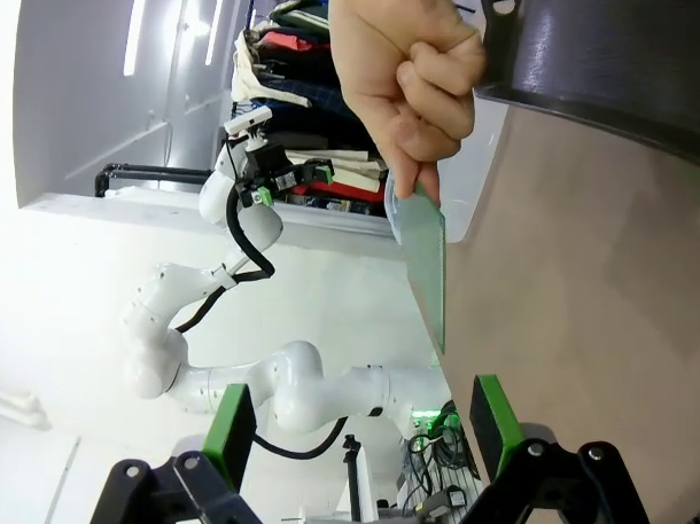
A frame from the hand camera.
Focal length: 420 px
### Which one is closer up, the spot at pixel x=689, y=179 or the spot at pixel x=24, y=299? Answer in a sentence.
The spot at pixel x=689, y=179 sits closer.

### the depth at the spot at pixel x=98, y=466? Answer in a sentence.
The depth is 2.34 metres.

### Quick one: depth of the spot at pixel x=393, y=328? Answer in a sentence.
It's 2.12 metres away.

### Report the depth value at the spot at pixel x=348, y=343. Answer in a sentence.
That's 2.14 metres.

